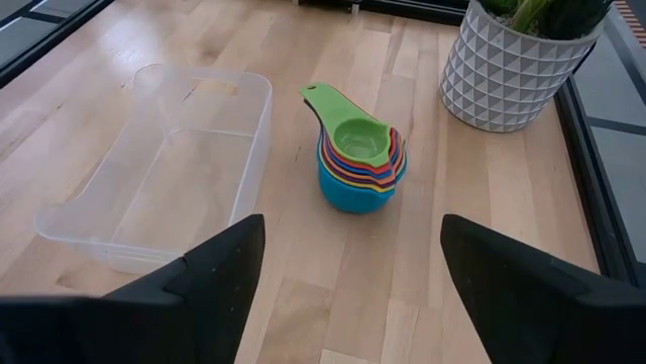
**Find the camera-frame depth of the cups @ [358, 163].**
Looks like 11.2 in.

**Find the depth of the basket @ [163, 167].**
Looks like 14.0 in.

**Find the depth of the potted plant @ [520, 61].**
Looks like 13.0 in.

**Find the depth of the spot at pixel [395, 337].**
Looks like 10.4 in.

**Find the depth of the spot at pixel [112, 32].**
Looks like 19.9 in.

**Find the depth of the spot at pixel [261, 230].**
Looks like 4.1 in.

